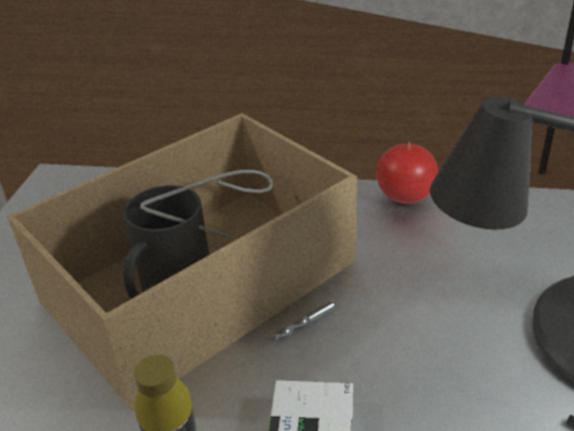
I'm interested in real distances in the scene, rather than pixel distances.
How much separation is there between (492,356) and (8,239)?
595mm

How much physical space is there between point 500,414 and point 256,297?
25.9 centimetres

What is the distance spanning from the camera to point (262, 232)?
2.116 feet

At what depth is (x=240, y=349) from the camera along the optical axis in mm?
683

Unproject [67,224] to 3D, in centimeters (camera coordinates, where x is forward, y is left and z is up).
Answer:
(72.9, 23.7, -1.0)

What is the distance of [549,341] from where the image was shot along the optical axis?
64.4 centimetres

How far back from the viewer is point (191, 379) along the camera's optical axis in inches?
25.81

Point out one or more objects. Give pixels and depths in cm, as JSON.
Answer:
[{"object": "mug", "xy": [162, 244], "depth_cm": 67.7}]

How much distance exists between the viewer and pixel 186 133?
2939mm

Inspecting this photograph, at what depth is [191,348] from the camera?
65.0 centimetres

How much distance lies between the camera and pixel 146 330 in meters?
0.60

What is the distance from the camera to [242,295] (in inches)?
26.23

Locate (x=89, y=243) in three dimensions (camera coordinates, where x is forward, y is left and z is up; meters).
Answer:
(0.759, 0.222, -0.031)

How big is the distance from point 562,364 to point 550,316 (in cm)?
5.9

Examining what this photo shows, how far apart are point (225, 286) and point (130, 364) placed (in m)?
0.11
